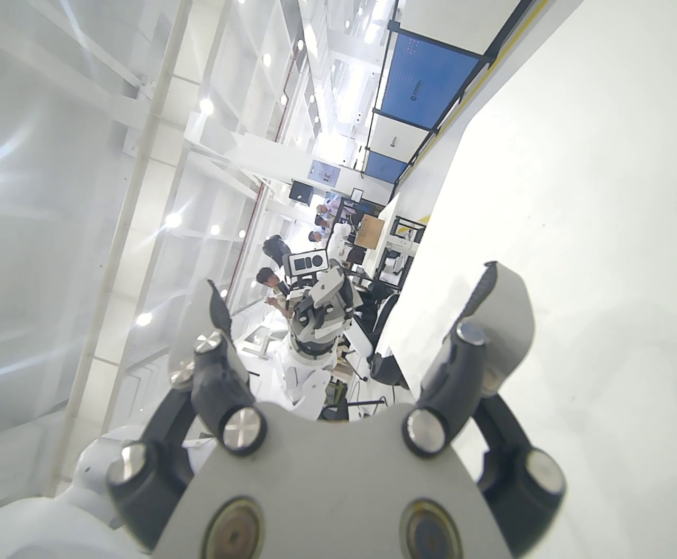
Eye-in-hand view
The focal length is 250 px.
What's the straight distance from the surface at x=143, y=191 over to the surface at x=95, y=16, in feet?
5.2 ft.
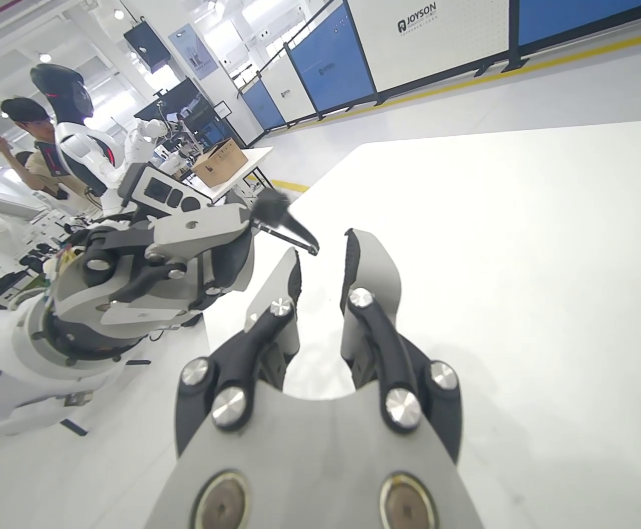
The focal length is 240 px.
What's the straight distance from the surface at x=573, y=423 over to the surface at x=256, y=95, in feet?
16.2 ft.
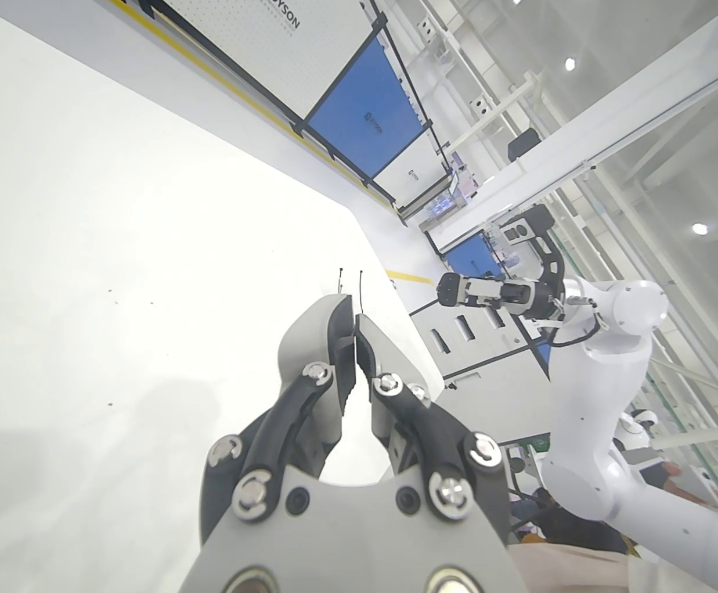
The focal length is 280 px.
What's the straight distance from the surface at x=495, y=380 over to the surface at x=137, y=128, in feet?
5.8 ft.
